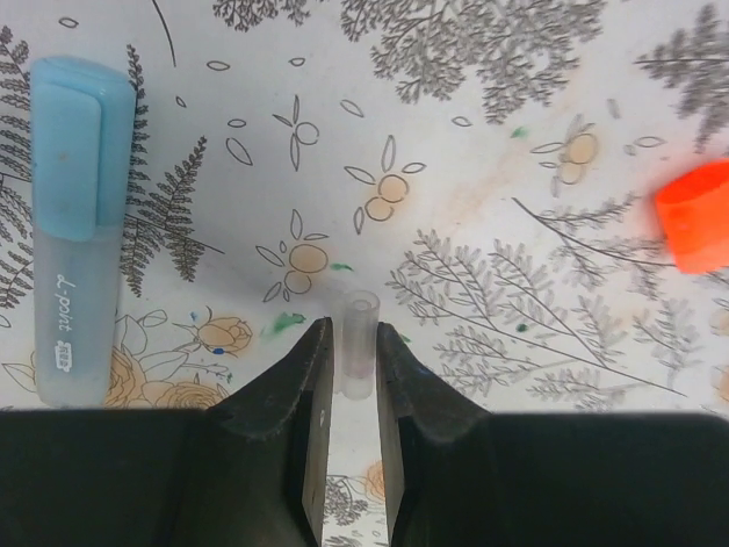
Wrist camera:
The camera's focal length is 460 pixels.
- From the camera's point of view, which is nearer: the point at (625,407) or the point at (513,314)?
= point at (513,314)
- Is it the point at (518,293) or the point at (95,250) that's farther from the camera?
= point at (518,293)
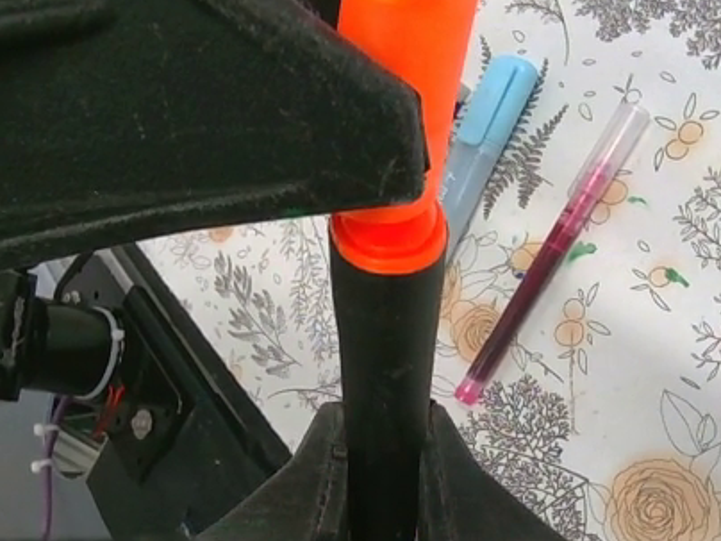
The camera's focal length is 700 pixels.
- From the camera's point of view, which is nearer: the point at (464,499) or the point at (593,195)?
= point at (464,499)
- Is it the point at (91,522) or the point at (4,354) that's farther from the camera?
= point at (91,522)
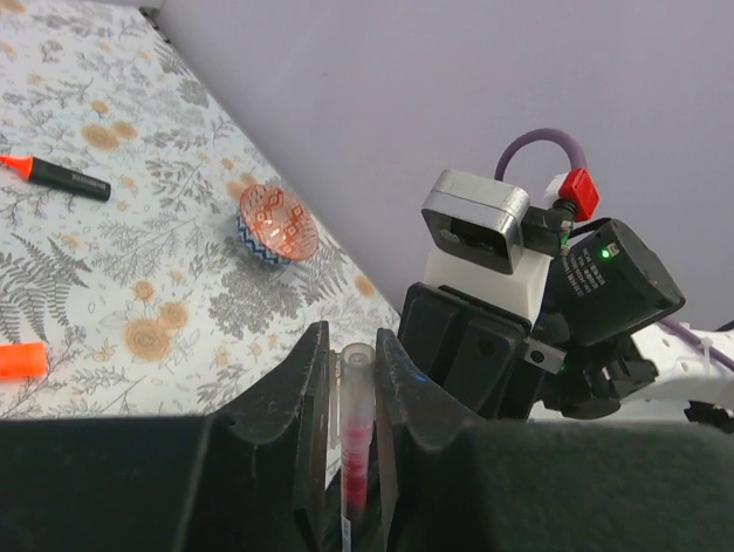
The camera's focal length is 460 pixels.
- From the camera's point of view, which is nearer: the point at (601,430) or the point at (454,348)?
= point at (601,430)
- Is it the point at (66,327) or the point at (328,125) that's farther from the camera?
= point at (328,125)
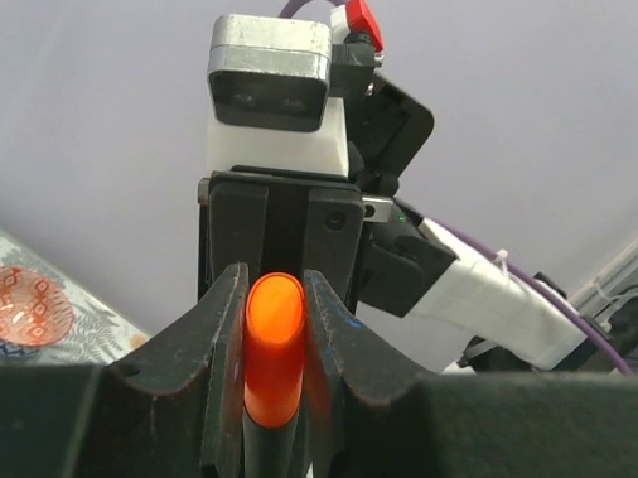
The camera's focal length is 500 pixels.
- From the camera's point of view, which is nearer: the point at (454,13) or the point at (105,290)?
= point at (454,13)
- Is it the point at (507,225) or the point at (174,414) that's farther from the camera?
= point at (507,225)
